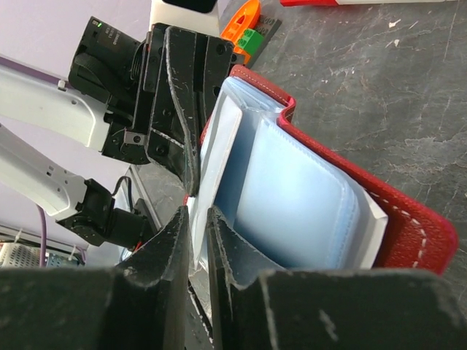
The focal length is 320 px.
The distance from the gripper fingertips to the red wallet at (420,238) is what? ~8.9 centimetres
